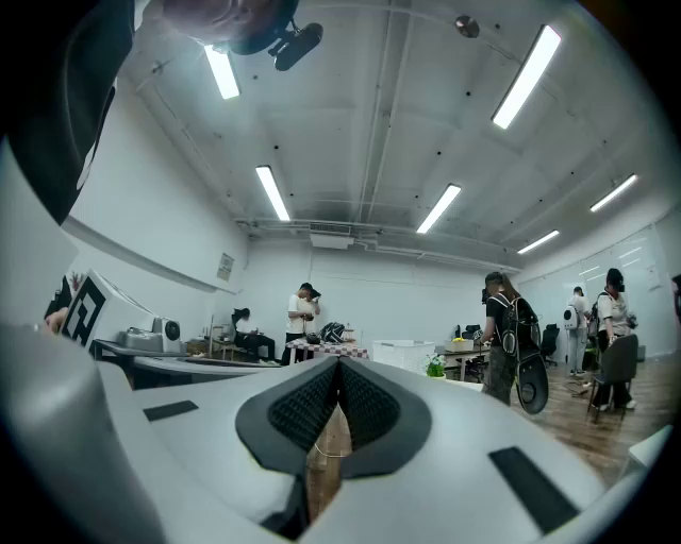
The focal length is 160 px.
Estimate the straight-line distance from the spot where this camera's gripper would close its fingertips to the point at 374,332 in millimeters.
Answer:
3494

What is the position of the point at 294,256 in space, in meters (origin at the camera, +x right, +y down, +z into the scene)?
(-1.133, -0.369, 3.773)

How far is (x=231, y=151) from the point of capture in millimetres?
1877

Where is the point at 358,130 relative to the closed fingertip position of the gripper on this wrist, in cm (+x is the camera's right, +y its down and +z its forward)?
(22.4, -188.8, 156.8)

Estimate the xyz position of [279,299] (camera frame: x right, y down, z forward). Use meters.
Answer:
(-1.401, 0.617, 3.479)

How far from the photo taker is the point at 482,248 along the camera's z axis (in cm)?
376.4

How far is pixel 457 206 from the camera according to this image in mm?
2890

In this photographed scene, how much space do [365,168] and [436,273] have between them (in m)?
3.002

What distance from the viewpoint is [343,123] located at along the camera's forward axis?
1606 mm

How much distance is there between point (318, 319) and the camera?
132.49 inches

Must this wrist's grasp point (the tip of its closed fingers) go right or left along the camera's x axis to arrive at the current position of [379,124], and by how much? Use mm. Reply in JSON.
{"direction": "right", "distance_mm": 500}

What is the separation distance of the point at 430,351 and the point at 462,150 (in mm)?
2822

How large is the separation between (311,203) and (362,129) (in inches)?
68.97

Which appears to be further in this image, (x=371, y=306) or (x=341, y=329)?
(x=371, y=306)

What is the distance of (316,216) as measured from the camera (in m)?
3.490

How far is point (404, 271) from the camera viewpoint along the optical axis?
370.6 cm

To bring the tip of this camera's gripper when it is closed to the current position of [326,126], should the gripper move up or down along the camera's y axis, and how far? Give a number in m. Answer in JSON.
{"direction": "up", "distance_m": 1.927}

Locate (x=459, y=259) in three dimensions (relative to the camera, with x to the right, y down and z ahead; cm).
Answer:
(276.8, -28.6, 328.4)

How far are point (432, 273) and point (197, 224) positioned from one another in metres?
5.141

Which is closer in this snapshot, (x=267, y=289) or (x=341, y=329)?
(x=341, y=329)

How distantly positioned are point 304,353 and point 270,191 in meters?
2.584

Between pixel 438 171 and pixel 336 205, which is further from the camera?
pixel 336 205

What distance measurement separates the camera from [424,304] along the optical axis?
3.471 m

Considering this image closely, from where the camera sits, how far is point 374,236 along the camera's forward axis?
131.73 inches

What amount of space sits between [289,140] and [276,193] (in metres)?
0.797
